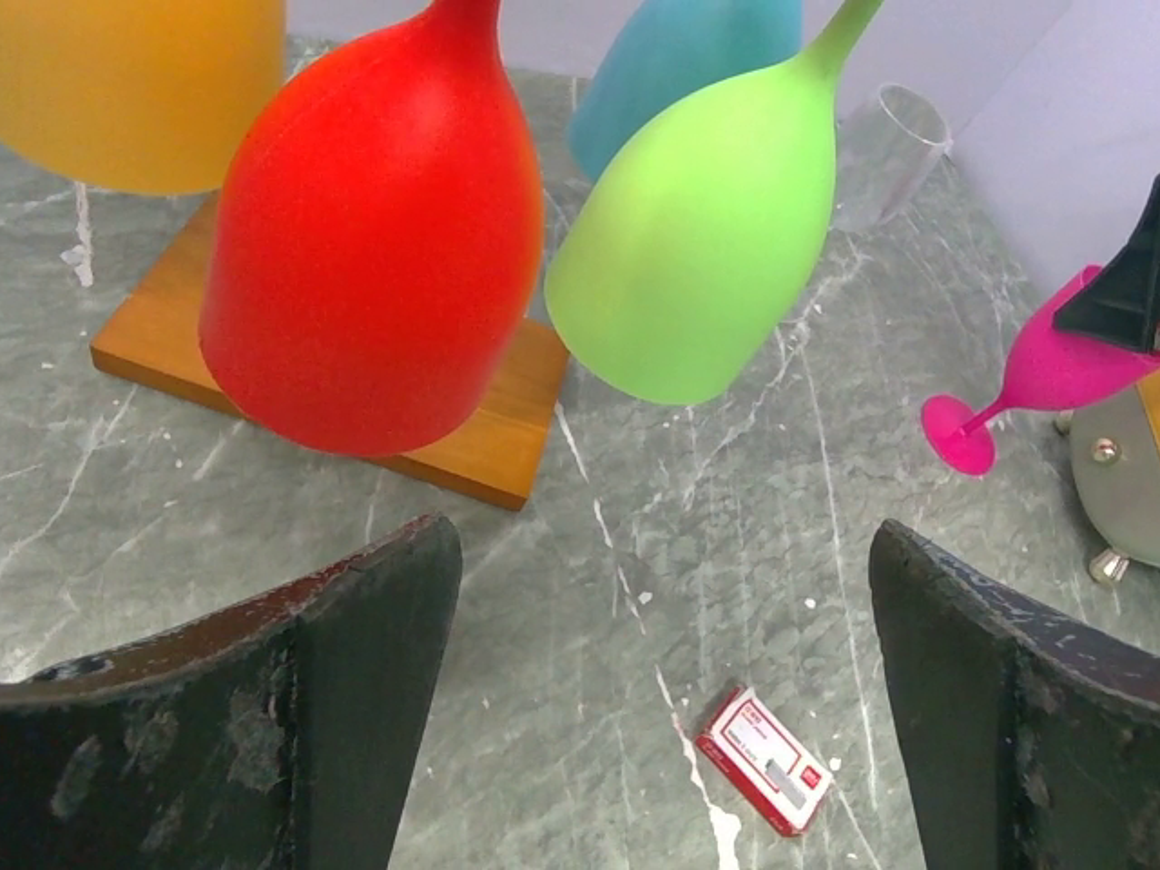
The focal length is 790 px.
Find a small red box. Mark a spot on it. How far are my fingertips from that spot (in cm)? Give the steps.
Where the fingertips would meet: at (661, 532), depth ~ 14.9 cm
Small red box: at (745, 742), depth ~ 40.3 cm
Ahead = object depth - fingertip depth = 40.3 - 14.9 = 25.4 cm
Right of the fingertips ~ 3.3 cm
Down from the fingertips ~ 13.8 cm
Straight-line distance = sqrt(ahead**2 + right**2 + down**2) = sqrt(25.4**2 + 3.3**2 + 13.8**2) = 29.1 cm
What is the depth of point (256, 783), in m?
0.080
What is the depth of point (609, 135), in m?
0.335
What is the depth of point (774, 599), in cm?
47.7
